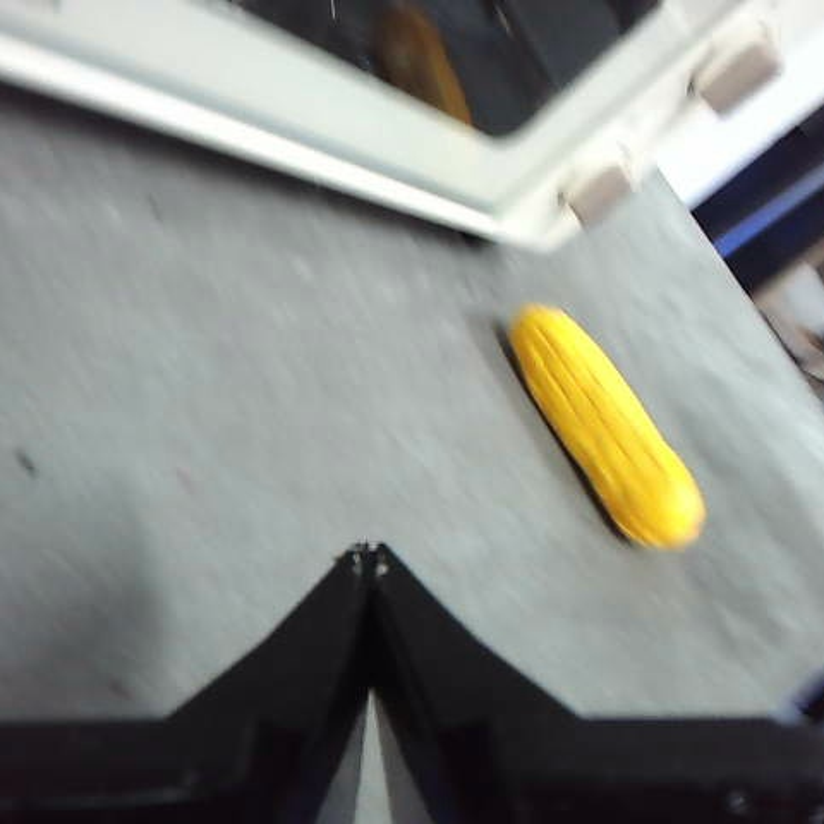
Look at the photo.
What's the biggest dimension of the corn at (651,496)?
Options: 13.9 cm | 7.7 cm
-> 13.9 cm
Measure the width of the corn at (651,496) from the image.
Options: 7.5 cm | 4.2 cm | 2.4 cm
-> 4.2 cm
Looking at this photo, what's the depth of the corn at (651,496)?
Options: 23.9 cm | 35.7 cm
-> 35.7 cm
